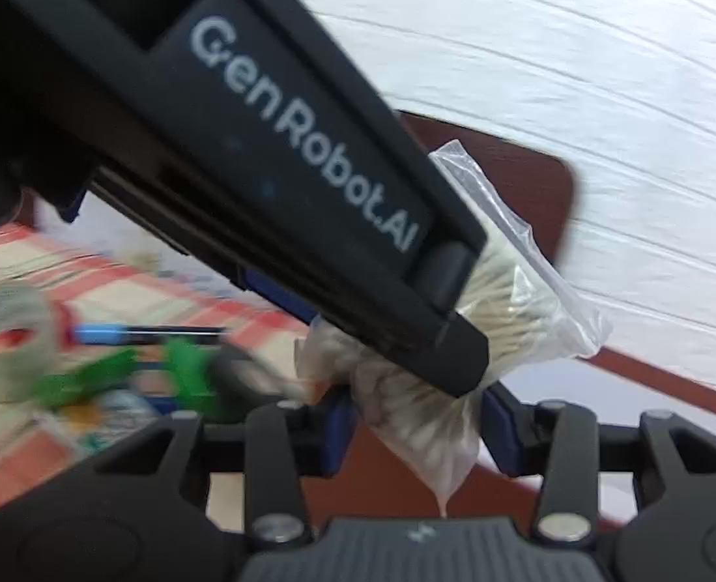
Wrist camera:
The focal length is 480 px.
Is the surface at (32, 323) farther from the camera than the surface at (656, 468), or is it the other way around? The surface at (32, 323).
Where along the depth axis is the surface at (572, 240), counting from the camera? 477 mm.
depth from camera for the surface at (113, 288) 470 mm.
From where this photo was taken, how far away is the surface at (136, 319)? 422 mm.
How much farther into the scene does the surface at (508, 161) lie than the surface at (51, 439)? 201 mm.
